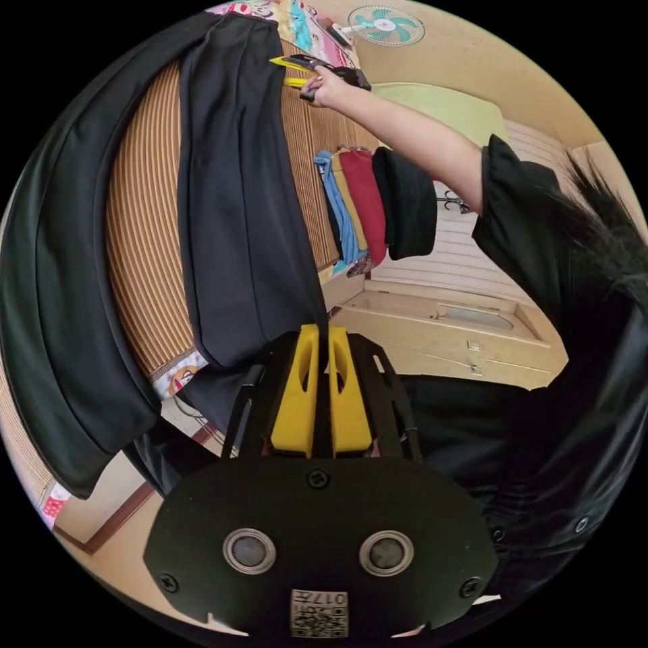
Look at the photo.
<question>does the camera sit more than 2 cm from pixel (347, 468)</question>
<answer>yes</answer>
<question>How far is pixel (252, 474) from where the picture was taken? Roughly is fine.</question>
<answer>about 4 cm</answer>
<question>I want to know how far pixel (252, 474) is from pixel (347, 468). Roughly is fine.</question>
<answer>about 3 cm</answer>
